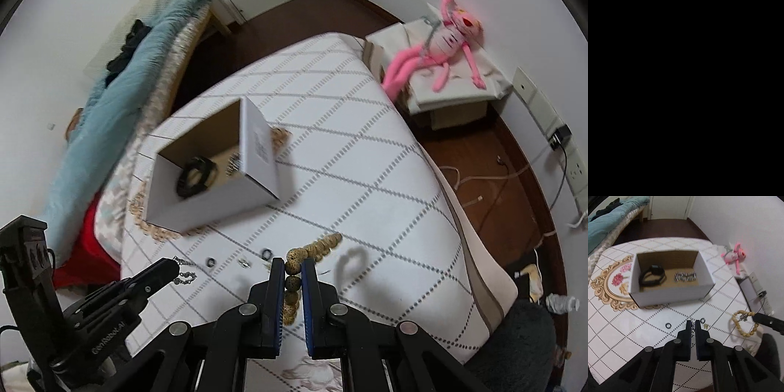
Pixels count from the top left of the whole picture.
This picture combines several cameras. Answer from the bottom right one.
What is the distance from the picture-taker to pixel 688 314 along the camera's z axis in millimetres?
231

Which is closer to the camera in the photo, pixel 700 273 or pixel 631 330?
pixel 631 330

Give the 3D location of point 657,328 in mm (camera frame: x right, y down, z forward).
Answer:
(-68, 81, 199)

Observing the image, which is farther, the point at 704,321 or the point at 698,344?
the point at 704,321

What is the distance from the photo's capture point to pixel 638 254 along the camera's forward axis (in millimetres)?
206

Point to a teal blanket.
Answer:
(599, 228)

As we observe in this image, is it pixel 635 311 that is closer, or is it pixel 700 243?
pixel 635 311

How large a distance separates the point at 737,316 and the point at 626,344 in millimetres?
323

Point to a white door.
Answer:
(669,207)

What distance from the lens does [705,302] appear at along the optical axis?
25.7cm

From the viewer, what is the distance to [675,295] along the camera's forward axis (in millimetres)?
201

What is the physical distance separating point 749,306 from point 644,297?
936 mm

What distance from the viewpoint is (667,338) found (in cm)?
19.2

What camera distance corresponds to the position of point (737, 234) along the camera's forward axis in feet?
2.364

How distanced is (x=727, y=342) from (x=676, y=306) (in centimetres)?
17.1

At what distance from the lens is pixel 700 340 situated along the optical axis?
0.080 m

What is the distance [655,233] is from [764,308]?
173.6cm

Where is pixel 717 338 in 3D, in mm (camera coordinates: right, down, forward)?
(81, 117, 212)

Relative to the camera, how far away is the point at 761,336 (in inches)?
9.67
